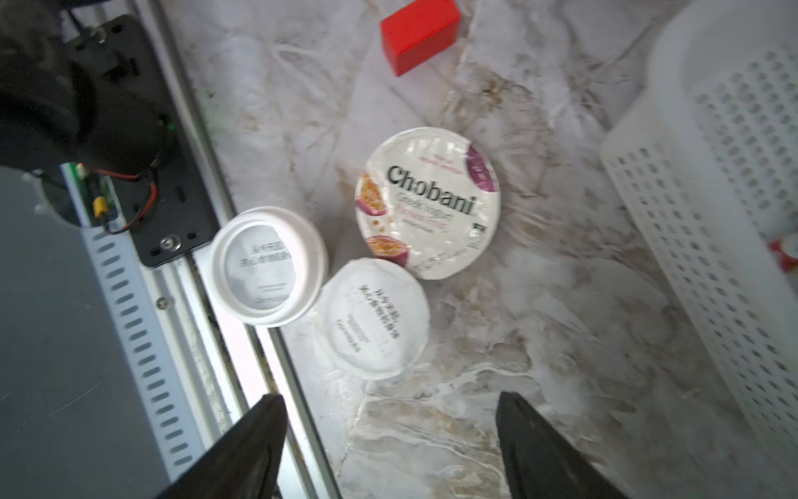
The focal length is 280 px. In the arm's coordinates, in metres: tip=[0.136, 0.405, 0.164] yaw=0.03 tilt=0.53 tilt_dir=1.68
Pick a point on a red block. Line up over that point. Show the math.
Red block: at (419, 30)
Where the gripper would land: (400, 342)
Error right in the image ≈ 0.014 m
Error up in the image ≈ 0.217 m
Image right, in the arm's axes = (cos(yaw), sin(yaw)) = (cos(0.03), sin(0.03)) = (1.000, 0.030)
Image up, in the arm's axes = (-sin(yaw), cos(yaw)) = (-0.030, 1.000)
Move = error right * image right + error up * image up = 0.014 * (1.000, 0.030) + 0.217 * (-0.030, 1.000) = (0.007, 0.217) m
Target = tip + move = (0.136, 0.405) + (0.007, 0.217) = (0.143, 0.622) m
Distance to move = sqrt(0.007^2 + 0.217^2) = 0.217 m
Lined up to begin with (within 0.02 m)? 0.217 >= 0.02, so no
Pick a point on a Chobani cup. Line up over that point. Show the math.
Chobani cup: at (428, 203)
Where the gripper would land: (400, 342)
Error right in the image ≈ 0.019 m
Error up in the image ≈ 0.085 m
Image right, in the arm's axes = (cos(yaw), sin(yaw)) = (cos(0.03), sin(0.03)) = (1.000, 0.030)
Image up, in the arm's axes = (-sin(yaw), cos(yaw)) = (-0.030, 1.000)
Move = error right * image right + error up * image up = 0.019 * (1.000, 0.030) + 0.085 * (-0.030, 1.000) = (0.016, 0.086) m
Target = tip + move = (0.136, 0.405) + (0.016, 0.086) = (0.152, 0.491) m
Distance to move = sqrt(0.016^2 + 0.086^2) = 0.087 m
Lined up to begin with (within 0.02 m)? 0.087 >= 0.02, so no
